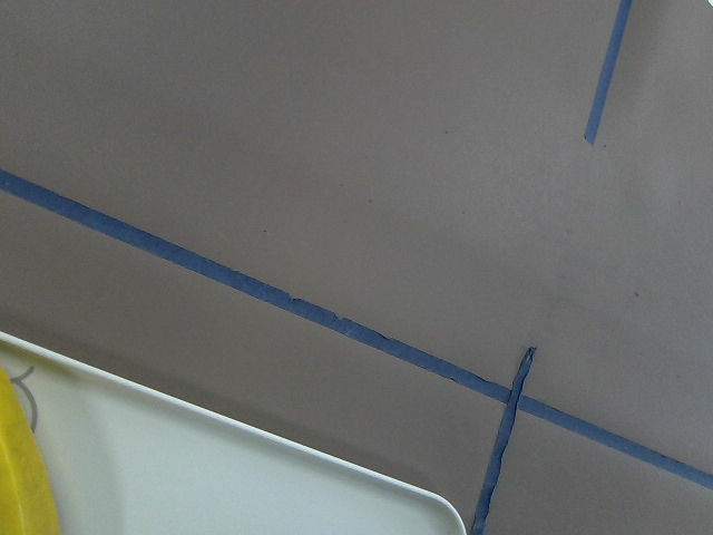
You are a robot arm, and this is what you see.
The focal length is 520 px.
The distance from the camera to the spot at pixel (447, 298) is 342 mm.
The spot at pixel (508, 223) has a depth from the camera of 365 mm.
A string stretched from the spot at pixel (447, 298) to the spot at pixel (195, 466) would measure 182 mm.
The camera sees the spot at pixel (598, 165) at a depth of 398 mm.
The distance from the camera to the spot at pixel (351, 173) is 332 mm.
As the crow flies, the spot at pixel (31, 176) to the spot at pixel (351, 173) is 179 mm.
